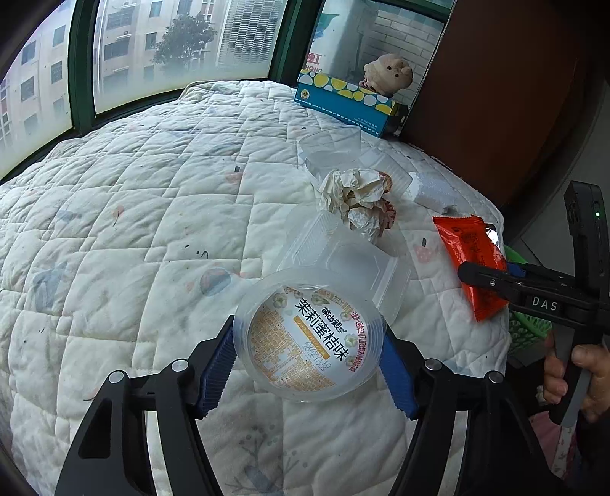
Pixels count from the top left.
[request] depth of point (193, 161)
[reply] 23.4 centimetres
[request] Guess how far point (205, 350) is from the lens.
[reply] 8.3 centimetres
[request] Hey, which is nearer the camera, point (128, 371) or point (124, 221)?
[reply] point (128, 371)
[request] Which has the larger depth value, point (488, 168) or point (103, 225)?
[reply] point (488, 168)
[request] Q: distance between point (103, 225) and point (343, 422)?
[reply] 24.3 centimetres
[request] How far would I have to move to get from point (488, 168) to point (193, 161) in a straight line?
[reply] 56.2 centimetres
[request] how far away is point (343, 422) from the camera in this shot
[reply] 11.1 centimetres
